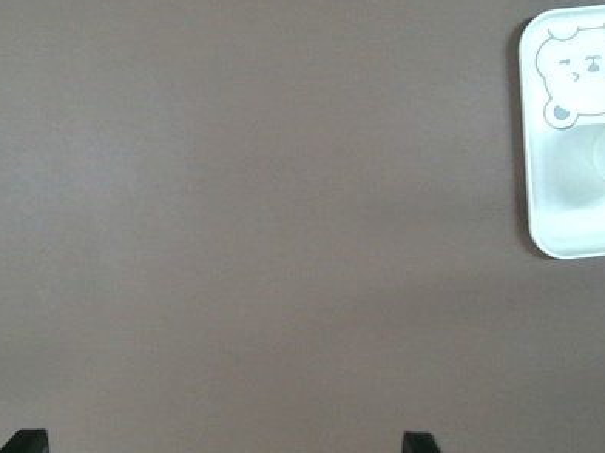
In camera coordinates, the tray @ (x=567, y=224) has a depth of 22.2 in.
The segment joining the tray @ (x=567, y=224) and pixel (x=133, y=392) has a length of 17.0 in.
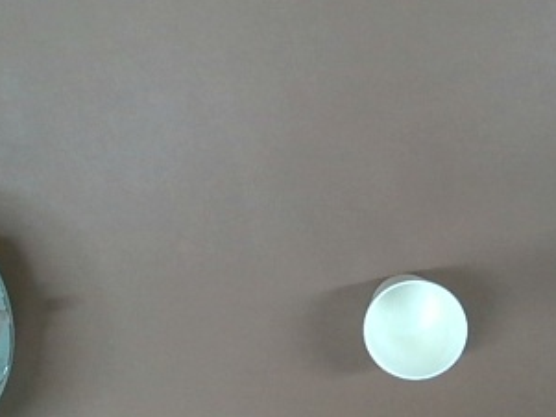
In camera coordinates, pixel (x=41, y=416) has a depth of 25.5 in.
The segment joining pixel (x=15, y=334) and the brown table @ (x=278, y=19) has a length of 14.1 in.
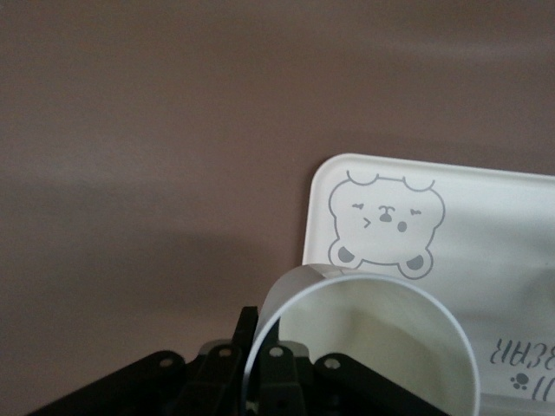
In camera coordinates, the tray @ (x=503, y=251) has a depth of 11.7 in.
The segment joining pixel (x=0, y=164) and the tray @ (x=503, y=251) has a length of 18.3 in.
